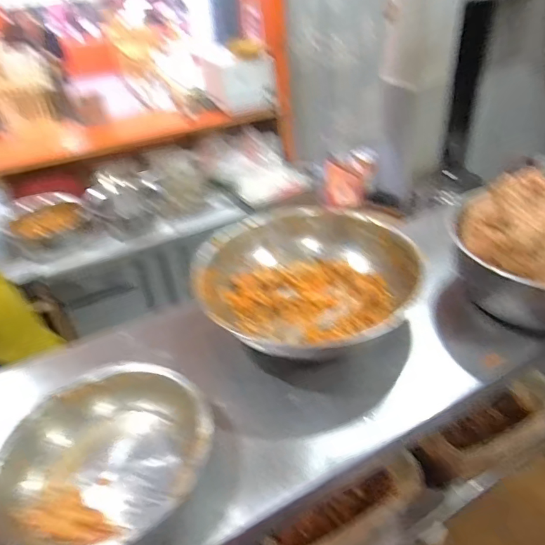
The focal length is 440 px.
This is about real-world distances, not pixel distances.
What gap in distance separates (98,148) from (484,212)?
1.770 metres

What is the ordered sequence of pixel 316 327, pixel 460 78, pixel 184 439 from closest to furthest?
pixel 184 439
pixel 316 327
pixel 460 78

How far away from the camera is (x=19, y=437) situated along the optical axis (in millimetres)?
385

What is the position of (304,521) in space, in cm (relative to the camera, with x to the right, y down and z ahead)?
(4.0, 30.3, 53.4)

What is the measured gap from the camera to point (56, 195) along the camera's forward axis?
5.196ft

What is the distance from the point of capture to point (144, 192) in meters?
1.692

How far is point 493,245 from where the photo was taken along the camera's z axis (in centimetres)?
46.5

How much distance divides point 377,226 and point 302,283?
0.120 meters

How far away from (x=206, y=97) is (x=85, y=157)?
1.918ft

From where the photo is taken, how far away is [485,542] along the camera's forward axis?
67.4 centimetres

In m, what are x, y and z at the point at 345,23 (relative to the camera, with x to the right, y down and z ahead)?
(0.342, -1.149, 2.052)

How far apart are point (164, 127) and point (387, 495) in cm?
171.2

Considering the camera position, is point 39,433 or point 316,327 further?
point 316,327

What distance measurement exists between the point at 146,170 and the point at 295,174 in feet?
2.062

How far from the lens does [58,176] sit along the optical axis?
6.196ft

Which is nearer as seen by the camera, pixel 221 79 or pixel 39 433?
pixel 39 433

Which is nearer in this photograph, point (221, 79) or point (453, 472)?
point (453, 472)

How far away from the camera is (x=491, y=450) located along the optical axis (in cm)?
60.4

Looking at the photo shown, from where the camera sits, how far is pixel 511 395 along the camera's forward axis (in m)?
0.626

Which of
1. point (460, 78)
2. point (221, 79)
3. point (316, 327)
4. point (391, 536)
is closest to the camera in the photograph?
point (316, 327)

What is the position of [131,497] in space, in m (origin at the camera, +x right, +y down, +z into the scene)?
(-0.112, 0.180, 0.365)

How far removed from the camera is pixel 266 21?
177.9 cm

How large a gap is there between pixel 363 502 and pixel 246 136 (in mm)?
1721
